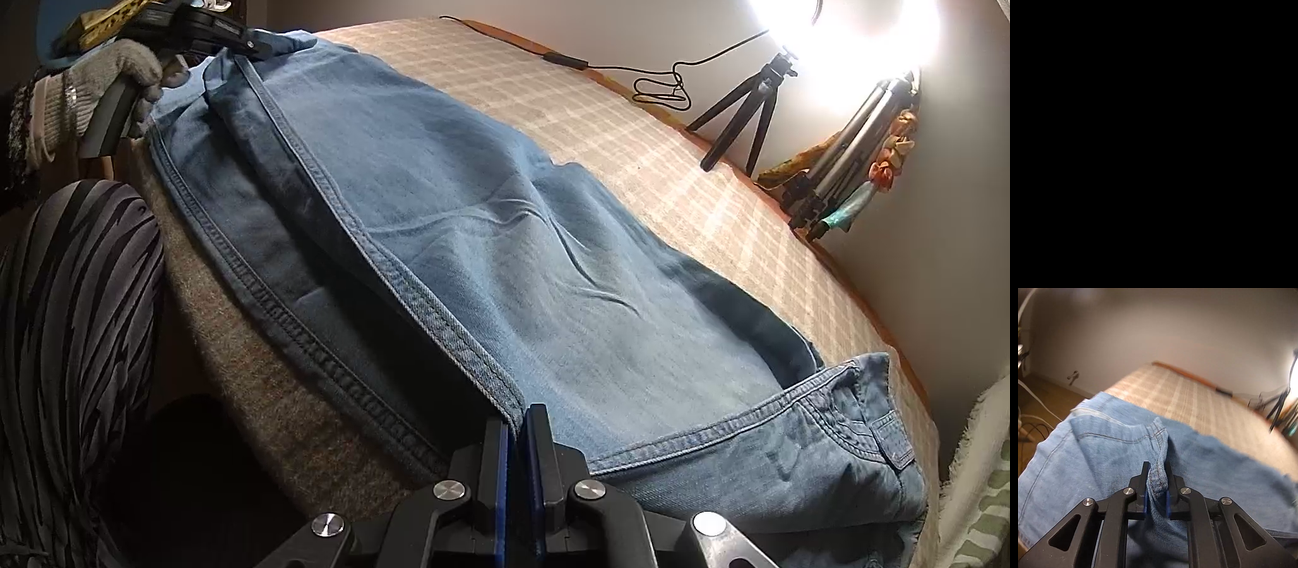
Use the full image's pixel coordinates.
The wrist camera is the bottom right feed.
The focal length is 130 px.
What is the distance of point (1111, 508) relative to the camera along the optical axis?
0.060 m

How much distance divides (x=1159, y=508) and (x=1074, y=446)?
0.364 ft

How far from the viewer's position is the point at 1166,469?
106 millimetres

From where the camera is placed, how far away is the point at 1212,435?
0.225m

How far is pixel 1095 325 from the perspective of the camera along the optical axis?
41.8cm

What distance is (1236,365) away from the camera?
0.385 metres

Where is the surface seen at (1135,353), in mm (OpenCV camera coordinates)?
(-91, -303, 474)

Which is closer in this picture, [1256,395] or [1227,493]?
[1227,493]

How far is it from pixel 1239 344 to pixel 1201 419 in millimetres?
355

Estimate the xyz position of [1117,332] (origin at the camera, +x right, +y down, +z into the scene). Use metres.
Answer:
(-0.168, -0.397, 0.430)

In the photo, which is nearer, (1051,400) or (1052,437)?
(1052,437)

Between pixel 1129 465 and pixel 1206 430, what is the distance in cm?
16.0

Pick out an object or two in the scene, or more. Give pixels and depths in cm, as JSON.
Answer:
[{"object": "jeans", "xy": [1083, 456], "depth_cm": 12.3}]

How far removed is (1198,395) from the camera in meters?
0.338

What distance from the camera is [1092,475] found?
11.3 cm

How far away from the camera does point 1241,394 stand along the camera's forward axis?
440 millimetres

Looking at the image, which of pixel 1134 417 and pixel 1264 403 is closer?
pixel 1134 417

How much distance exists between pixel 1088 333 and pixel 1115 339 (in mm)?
171
